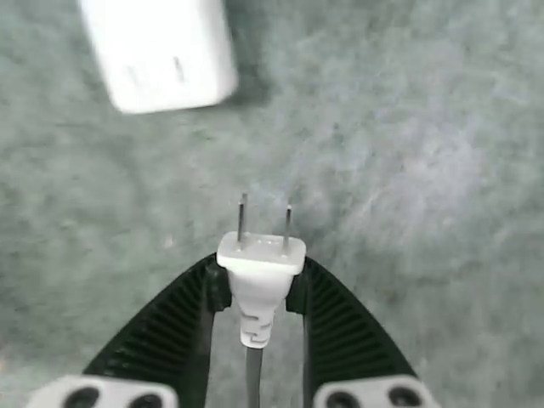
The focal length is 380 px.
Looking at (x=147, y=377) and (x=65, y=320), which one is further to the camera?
(x=65, y=320)

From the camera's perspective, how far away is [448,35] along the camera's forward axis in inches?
4.32

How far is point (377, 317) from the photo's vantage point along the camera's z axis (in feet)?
0.528

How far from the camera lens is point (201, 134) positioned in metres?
0.130

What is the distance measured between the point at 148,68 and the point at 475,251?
12.7 cm

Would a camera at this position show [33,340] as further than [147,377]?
Yes

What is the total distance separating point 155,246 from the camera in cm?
15.4

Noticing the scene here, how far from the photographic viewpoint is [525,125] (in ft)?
0.391

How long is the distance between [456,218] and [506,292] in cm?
4.1

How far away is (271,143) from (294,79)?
0.022 meters

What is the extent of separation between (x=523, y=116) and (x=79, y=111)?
0.465 ft

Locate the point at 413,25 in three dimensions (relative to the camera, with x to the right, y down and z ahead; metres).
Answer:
(0.041, -0.049, 0.109)

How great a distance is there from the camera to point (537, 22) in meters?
0.106

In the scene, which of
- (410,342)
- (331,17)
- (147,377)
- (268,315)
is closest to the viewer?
(147,377)

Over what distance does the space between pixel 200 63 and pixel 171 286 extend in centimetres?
6.2

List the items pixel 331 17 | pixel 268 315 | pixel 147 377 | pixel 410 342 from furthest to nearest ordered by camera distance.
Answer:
pixel 410 342
pixel 268 315
pixel 331 17
pixel 147 377

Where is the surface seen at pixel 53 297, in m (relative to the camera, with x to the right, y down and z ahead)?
(-0.095, 0.043, 0.172)

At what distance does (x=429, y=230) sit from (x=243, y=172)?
7.0 centimetres

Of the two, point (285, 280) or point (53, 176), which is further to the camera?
point (53, 176)

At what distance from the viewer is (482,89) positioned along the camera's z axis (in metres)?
0.115

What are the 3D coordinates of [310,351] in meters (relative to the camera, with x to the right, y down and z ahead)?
(0.010, 0.035, 0.091)

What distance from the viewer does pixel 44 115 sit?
132 mm

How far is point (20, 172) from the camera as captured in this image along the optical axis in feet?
0.469
